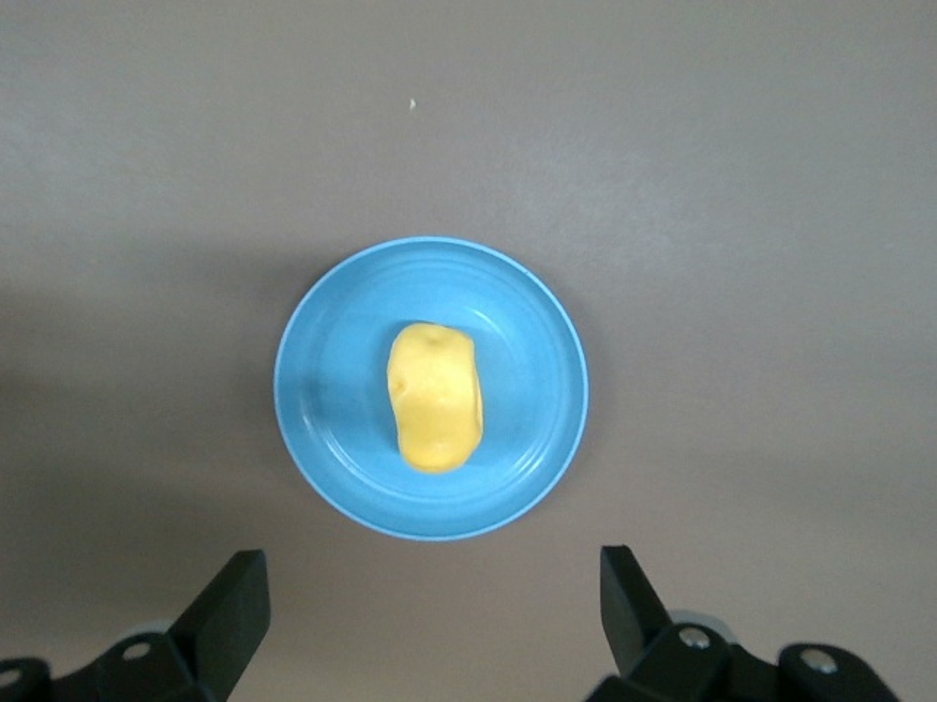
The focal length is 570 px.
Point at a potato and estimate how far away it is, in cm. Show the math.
Location: (431, 398)
Opposite edges: (424, 323), (446, 471)
Size in the image = √((446 − 424)² + (471 − 323)²) = 150 px
Actual size ≈ 8.6 cm
Depth = focal length × actual size ÷ size in the image = 570 × 8.6 ÷ 150 = 32.7 cm
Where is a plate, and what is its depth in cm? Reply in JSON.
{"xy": [336, 395], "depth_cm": 36.5}
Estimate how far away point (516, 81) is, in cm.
33.6
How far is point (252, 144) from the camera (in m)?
0.345
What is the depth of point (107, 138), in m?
0.347
